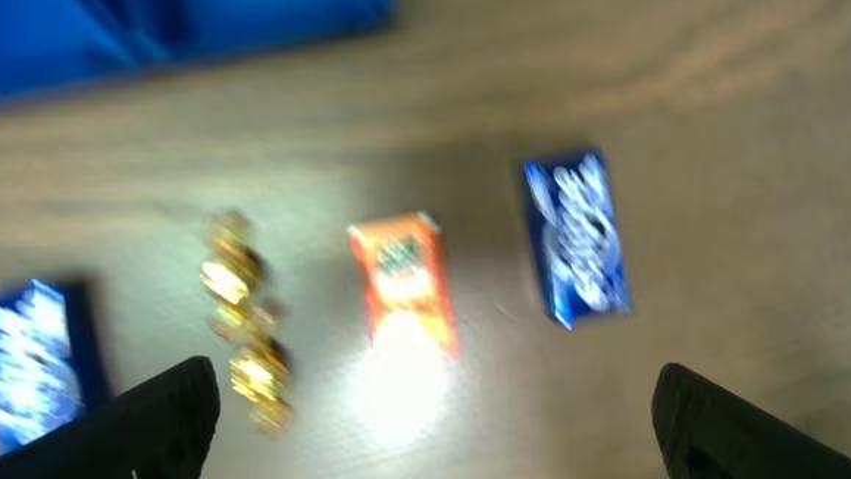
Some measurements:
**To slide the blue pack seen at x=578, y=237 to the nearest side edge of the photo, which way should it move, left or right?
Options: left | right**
right

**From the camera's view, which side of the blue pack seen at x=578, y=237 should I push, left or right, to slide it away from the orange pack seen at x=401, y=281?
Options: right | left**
left

